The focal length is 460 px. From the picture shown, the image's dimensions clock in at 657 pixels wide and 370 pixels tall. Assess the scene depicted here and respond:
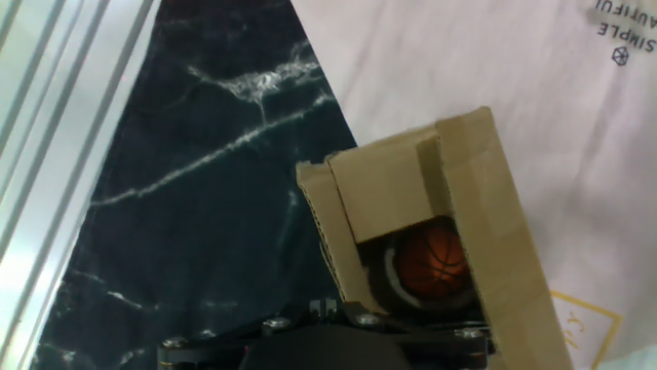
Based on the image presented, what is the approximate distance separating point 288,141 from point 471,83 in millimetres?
178

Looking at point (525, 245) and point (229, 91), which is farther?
point (229, 91)

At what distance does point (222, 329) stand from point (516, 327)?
0.27 metres

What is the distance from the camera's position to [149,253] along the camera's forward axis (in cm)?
44.0

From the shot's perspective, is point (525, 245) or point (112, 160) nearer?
point (525, 245)

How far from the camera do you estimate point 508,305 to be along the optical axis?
10.67 inches

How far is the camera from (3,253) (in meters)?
0.44

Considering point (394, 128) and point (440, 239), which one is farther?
point (394, 128)

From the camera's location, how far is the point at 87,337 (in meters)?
0.44

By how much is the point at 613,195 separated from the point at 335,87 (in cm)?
27.4

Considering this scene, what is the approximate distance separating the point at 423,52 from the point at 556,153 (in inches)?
6.06

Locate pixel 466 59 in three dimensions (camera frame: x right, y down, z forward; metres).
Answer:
(0.125, -0.113, 0.432)

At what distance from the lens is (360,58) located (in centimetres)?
43.5

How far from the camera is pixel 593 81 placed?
429 mm

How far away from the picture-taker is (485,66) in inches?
17.01

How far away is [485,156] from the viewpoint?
0.923 ft

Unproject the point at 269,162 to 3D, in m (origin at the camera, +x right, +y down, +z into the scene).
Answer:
(-0.059, -0.017, 0.437)
